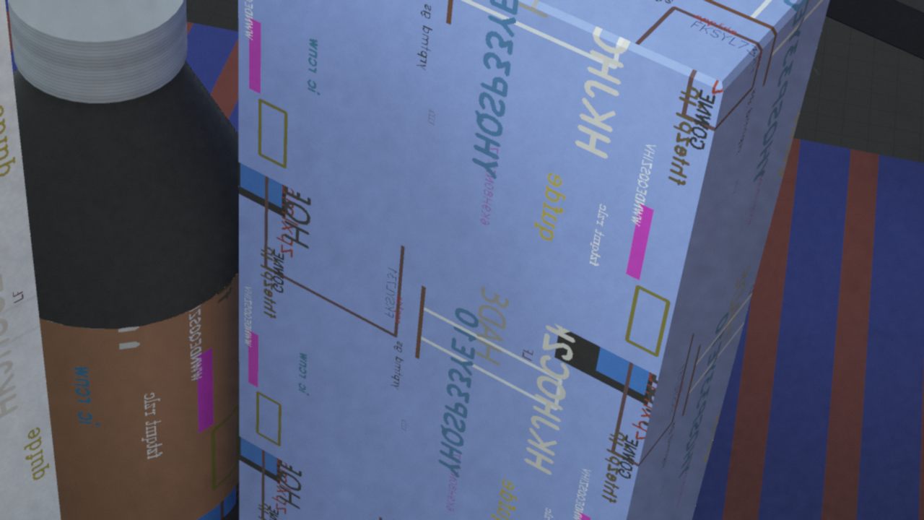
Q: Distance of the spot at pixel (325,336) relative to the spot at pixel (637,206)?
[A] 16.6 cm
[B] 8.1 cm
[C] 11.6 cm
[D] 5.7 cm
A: [B]
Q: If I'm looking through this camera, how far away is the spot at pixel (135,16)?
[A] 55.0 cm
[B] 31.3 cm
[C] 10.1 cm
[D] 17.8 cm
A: [B]
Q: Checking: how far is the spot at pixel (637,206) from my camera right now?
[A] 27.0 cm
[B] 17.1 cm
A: [A]
